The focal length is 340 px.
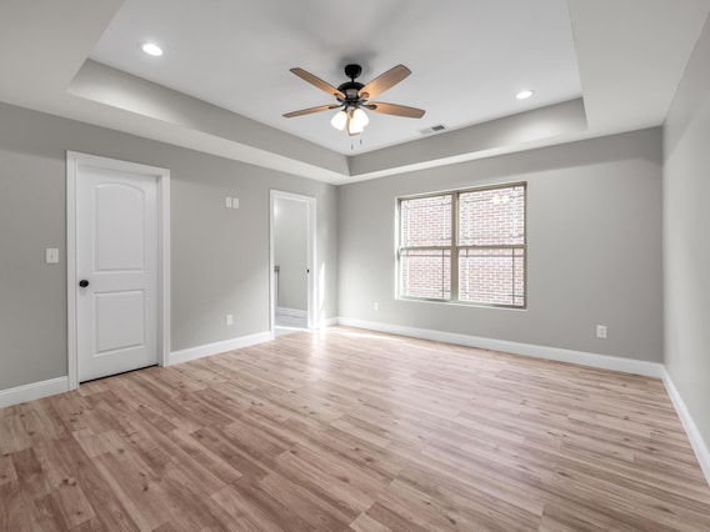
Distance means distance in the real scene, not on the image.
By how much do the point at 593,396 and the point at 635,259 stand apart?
1.55 m

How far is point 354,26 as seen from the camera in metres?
2.30

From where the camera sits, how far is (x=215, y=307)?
13.6ft

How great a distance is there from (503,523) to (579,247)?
3.19 m

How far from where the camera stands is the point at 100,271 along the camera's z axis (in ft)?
10.7

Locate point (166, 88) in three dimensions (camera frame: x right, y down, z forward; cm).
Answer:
(-177, -167, 312)

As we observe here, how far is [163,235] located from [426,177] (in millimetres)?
3548

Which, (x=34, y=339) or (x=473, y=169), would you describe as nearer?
(x=34, y=339)

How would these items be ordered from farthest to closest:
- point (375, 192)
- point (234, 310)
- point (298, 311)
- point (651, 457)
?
point (298, 311)
point (375, 192)
point (234, 310)
point (651, 457)

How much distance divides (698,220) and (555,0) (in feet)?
5.32

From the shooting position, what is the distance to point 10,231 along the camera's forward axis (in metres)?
2.70

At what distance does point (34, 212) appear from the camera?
2.81 metres

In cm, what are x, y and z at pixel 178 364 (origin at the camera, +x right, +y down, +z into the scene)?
(-200, 111, 375)

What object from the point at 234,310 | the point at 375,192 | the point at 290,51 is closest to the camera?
the point at 290,51

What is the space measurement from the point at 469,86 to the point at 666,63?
4.54 ft

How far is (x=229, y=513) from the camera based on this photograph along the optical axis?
157 centimetres

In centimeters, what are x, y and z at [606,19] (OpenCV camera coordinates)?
(138, -135, 186)

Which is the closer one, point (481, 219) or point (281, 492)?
point (281, 492)

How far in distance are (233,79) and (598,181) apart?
151 inches

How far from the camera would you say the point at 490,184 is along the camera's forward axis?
436 centimetres

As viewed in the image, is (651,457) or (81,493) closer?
(81,493)

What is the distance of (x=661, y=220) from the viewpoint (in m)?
3.33

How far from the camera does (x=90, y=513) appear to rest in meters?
1.56
